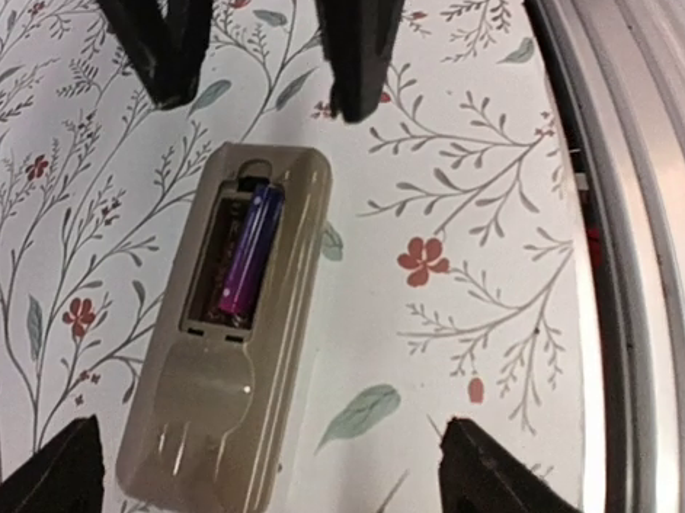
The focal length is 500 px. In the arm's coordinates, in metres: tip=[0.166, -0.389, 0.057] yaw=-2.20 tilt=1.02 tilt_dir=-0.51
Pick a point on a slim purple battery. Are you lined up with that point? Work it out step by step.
Slim purple battery: at (259, 231)
Spot straight below the gripper: (304, 455)
Error right in the picture ≈ -0.010 m
Error up in the picture ≈ 0.068 m
Picture right, in the arm's axes = (cos(yaw), sin(yaw)) = (cos(-2.20), sin(-2.20)) = (-0.589, -0.808)
Picture up, in the arm's axes = (-sin(yaw), cos(yaw)) = (0.808, -0.589)
Move = error right × picture right + error up × picture up = -0.010 × (-0.589, -0.808) + 0.068 × (0.808, -0.589) = (0.061, -0.032) m
New position = tip + move = (0.166, -0.389) + (0.061, -0.032) = (0.227, -0.421) m
Distance to move = √(0.061² + (-0.032)²) = 0.069 m
Lined up (within 0.02 m)? 0.069 ≥ 0.02, so no
